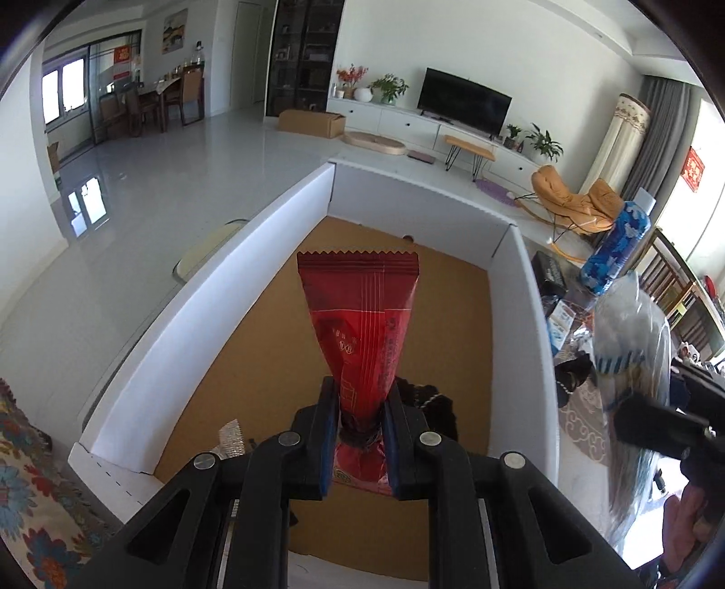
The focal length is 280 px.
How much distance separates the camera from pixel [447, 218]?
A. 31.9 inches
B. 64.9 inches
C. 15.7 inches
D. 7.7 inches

C. 15.7 inches

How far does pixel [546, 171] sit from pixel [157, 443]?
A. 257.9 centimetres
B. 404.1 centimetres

A. 257.9 centimetres

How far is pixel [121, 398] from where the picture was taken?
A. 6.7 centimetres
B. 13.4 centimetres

B. 13.4 centimetres

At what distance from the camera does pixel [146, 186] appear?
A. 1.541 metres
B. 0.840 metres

A. 1.541 metres

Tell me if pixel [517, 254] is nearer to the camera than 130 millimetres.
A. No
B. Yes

A. No

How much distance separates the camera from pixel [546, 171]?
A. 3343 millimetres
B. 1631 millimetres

B. 1631 millimetres

